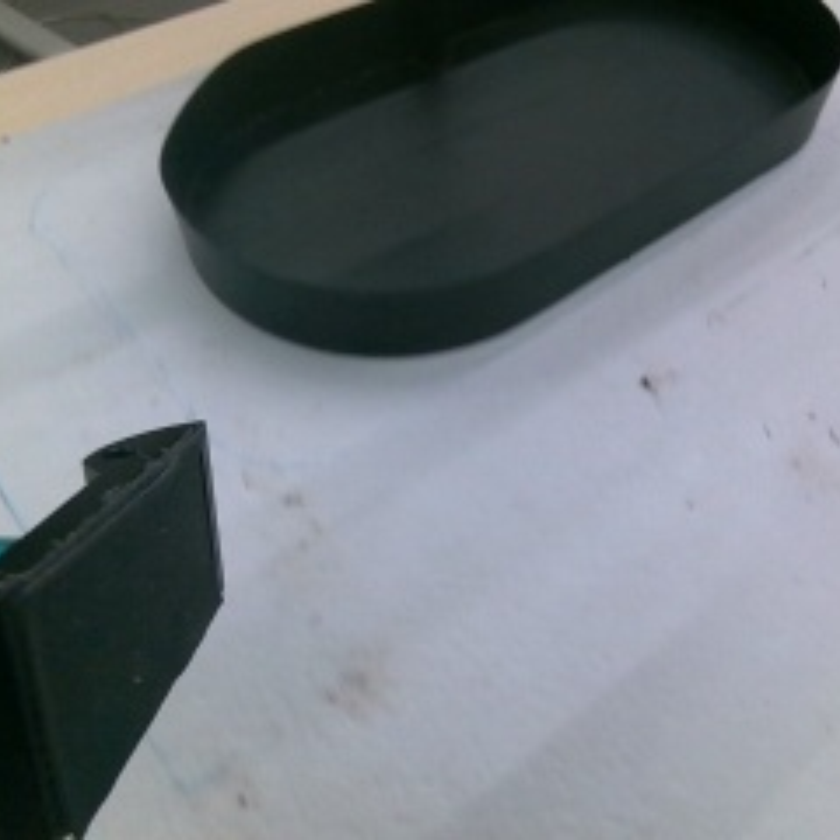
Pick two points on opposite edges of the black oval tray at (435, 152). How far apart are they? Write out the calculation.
Actual size ~ 21.9 cm
Opposite edges: (162, 176), (754, 176)
Size in pixels = 754 - 162 = 592 px
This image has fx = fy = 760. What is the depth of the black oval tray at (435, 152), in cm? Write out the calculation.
Depth = focal length * actual size / size in pixels = 760 * 21.9 / 592 = 28.1 cm
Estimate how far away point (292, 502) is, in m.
0.21
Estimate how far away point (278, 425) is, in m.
0.23
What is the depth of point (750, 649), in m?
0.20
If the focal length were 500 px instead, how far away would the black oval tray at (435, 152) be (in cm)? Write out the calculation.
Depth = focal length * actual size / size in pixels = 500 * 21.9 / 592 = 18.5 cm
